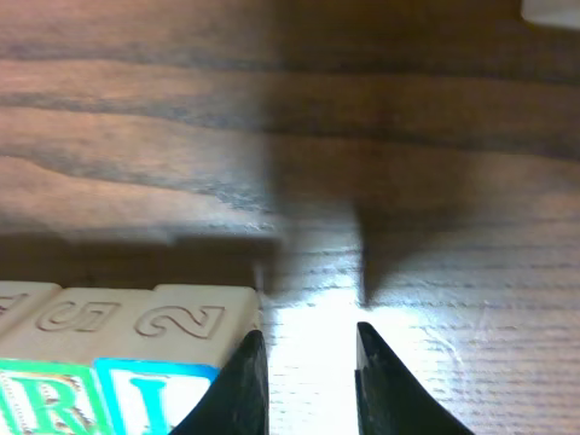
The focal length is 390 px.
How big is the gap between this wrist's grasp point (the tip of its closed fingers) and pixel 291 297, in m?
0.018

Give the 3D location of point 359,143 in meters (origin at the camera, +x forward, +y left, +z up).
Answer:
(0.089, -0.016, 0.017)

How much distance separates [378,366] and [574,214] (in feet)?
0.190

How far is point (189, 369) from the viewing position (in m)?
0.083

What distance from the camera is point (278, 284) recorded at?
0.350ft

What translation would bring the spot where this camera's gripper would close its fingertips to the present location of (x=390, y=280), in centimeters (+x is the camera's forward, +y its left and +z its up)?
(0.6, -2.4, 1.8)

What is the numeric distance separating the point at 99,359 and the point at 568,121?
11.3 centimetres

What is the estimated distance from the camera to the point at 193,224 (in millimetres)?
104

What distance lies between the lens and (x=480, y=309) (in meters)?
0.099

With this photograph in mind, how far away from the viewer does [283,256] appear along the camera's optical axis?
103mm

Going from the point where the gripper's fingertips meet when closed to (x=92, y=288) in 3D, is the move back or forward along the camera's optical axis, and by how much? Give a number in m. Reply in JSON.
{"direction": "forward", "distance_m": 0.023}

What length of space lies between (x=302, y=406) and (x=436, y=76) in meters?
0.101

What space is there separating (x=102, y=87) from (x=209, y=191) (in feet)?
0.116

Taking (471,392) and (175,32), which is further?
(471,392)

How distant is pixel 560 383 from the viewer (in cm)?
10.4

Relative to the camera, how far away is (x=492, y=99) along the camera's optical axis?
81 mm

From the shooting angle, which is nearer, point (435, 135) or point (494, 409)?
point (435, 135)

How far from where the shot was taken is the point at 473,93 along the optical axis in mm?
81

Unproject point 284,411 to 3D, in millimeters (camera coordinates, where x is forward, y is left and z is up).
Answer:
(124, 2, -62)

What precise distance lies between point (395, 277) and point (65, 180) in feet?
0.298

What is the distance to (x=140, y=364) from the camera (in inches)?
3.34

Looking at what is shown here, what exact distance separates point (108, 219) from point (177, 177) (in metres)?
0.025

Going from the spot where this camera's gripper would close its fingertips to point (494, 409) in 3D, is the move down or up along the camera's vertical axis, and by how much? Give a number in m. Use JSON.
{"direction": "down", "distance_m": 0.020}

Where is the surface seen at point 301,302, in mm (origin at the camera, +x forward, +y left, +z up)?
(107, -3, -23)

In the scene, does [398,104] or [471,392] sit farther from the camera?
[471,392]
